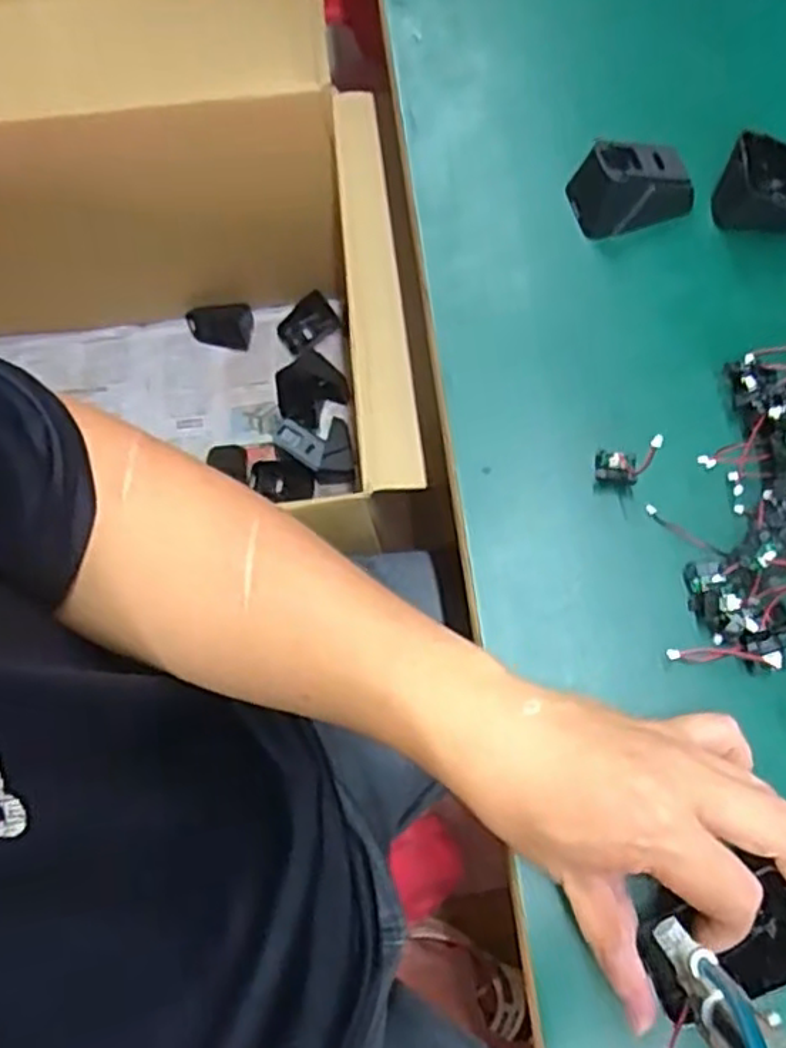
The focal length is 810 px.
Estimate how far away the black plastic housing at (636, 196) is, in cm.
45.8
